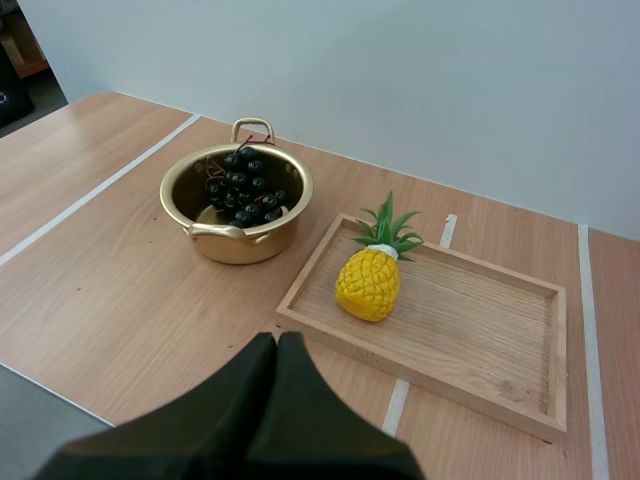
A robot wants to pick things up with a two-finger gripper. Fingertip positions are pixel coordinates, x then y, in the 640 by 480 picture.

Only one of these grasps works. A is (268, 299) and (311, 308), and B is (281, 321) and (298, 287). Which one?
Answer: A

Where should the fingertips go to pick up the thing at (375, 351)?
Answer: [[400, 384], [410, 354]]

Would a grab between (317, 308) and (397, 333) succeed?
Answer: No

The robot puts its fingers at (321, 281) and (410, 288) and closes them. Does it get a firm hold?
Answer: Yes

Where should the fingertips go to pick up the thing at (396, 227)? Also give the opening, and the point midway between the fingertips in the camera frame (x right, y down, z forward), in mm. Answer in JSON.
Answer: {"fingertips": [[344, 246], [407, 272]], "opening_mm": 71, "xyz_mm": [52, 16, 400]}

